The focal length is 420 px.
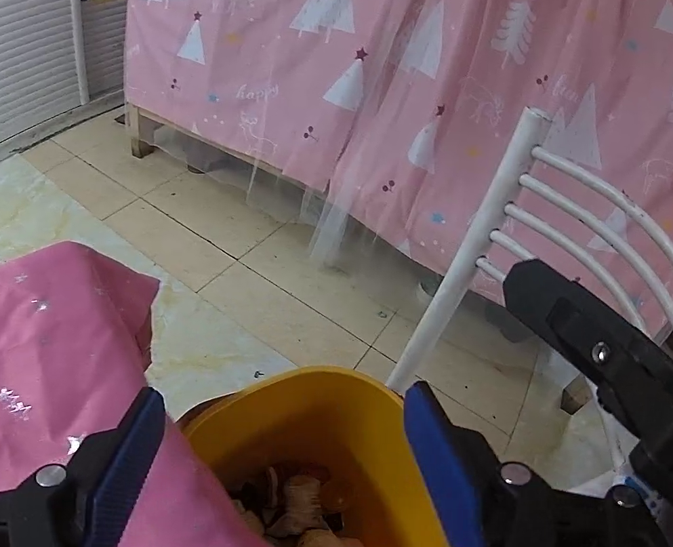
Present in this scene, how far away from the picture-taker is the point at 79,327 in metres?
0.20

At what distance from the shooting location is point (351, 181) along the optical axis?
43.71 inches

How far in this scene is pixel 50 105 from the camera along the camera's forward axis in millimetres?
1529

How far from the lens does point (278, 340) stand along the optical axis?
3.648 feet

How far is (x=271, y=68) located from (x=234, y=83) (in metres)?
0.14

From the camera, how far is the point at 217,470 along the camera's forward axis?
1.173 feet

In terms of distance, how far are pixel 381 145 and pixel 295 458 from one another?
0.82 metres

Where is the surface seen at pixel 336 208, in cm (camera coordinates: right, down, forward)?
(0.2, -18.2, 116.3)

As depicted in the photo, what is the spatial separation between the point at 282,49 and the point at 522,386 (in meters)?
1.24

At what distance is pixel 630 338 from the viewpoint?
0.286 ft

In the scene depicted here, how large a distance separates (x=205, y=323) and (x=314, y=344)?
30.7 cm

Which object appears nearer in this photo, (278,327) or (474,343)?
(278,327)

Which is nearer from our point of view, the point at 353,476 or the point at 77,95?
the point at 353,476

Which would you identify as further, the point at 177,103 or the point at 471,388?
the point at 177,103

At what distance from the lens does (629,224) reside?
85.7 centimetres

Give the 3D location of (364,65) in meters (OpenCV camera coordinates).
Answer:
(0.083, -0.528, 0.968)

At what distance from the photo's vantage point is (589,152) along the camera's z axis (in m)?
0.87

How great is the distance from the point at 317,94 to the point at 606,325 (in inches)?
43.29

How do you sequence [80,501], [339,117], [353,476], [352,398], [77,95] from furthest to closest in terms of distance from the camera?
[77,95], [339,117], [353,476], [352,398], [80,501]

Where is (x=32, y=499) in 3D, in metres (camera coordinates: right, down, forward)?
(-0.056, 0.043, 0.054)

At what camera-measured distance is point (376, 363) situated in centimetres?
113.2

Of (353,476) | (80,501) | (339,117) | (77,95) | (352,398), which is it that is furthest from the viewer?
(77,95)

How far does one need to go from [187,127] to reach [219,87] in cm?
21.2
